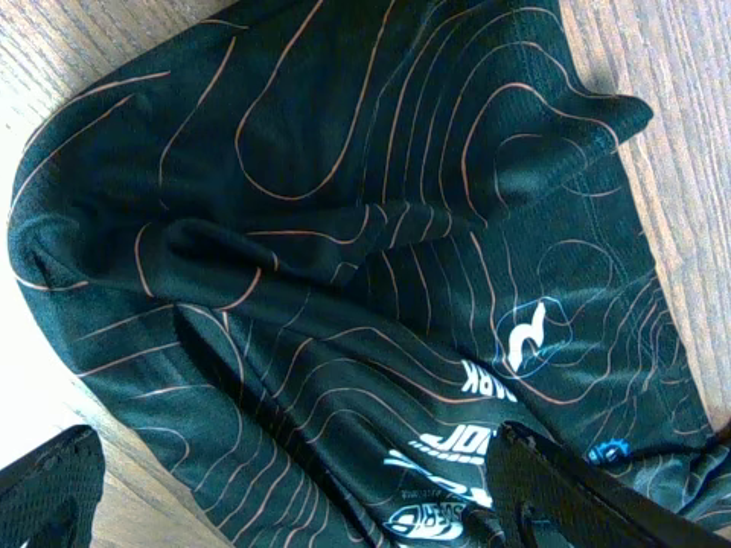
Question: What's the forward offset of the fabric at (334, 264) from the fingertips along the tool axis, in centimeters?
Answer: Looking down the gripper's axis, the fingertips are behind the fabric at (334, 264) by 8.8 cm.

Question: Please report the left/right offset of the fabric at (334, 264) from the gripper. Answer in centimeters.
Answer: The lateral offset of the fabric at (334, 264) from the gripper fingertips is 1.4 cm to the right.

